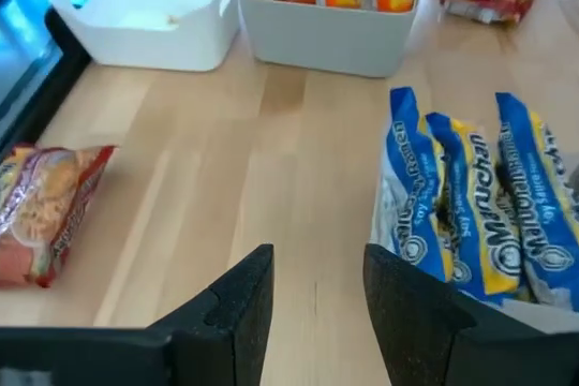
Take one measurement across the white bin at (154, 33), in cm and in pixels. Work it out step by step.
Physical span ≈ 19.0 cm
Edge pixels: (75, 35), (235, 35)
Apparent span = 235 - 75 = 160 px
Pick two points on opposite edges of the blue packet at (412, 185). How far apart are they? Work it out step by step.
Physical span ≈ 2.9 cm
Edge pixels: (394, 187), (441, 183)
Apparent span = √((441 - 394)² + (187 - 183)²) = 47 px
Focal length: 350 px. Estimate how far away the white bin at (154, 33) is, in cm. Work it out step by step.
Depth = focal length · physical span / apparent span = 350 · 19.0 / 160 = 41.6 cm
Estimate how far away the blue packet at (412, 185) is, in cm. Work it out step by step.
Depth = focal length · physical span / apparent span = 350 · 2.9 / 47 = 21.6 cm
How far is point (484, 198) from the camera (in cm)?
20.7
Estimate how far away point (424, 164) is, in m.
0.206
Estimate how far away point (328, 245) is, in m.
0.291
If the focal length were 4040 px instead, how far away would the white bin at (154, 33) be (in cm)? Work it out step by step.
Depth = focal length · physical span / apparent span = 4040 · 19.0 / 160 = 479.8 cm
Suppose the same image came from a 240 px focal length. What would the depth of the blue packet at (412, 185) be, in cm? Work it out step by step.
Depth = focal length · physical span / apparent span = 240 · 2.9 / 47 = 14.8 cm
